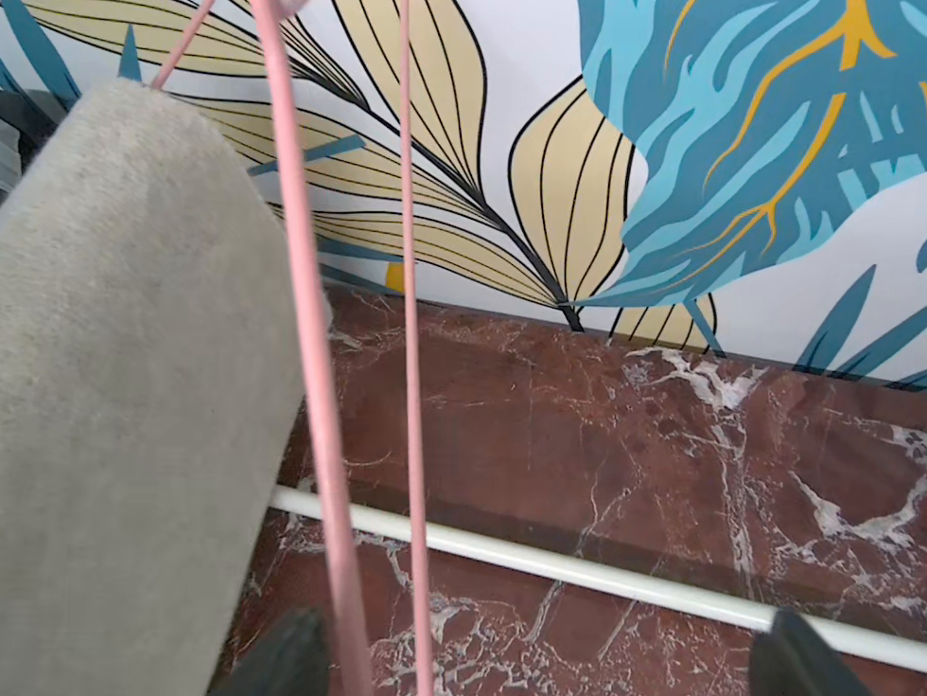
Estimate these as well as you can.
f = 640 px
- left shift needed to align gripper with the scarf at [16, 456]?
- Yes.
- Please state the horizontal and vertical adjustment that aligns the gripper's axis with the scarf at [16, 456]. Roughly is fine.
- 0.18 m left, 0.06 m down.
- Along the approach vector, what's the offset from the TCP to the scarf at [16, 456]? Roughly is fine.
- Approx. 0.10 m.
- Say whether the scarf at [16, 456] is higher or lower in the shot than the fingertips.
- Higher.
